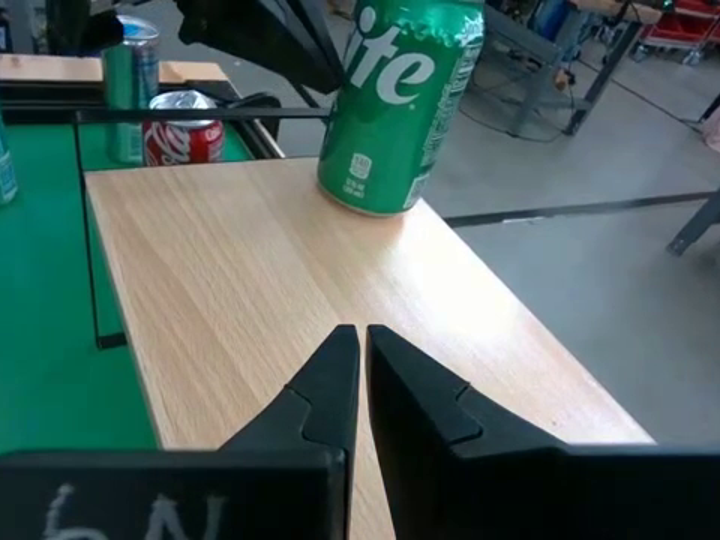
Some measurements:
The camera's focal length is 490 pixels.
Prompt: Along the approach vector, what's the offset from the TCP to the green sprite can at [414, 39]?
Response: 15.3 centimeters

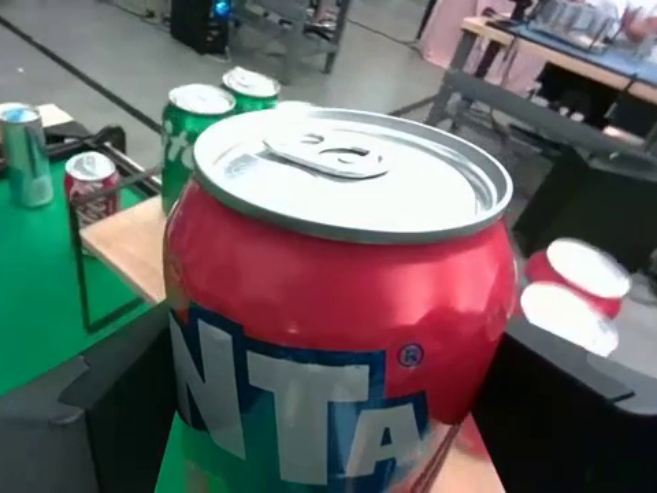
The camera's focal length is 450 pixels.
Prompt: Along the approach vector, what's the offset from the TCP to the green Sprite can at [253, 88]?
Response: 34.6 centimeters

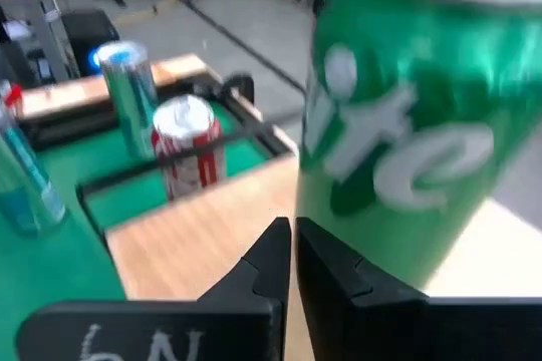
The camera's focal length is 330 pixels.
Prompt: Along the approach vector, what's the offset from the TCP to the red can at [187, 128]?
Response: 18.2 centimeters

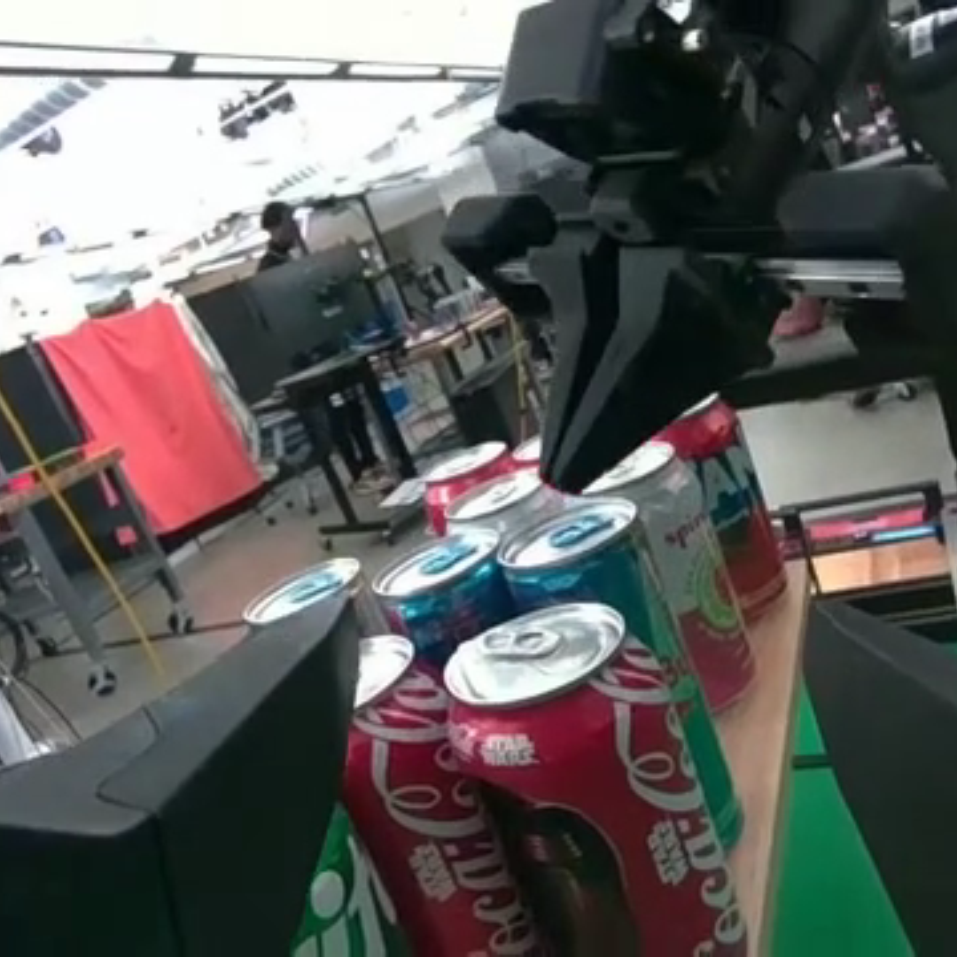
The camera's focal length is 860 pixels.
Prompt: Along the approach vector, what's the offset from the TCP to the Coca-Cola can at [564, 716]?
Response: 9.7 centimeters

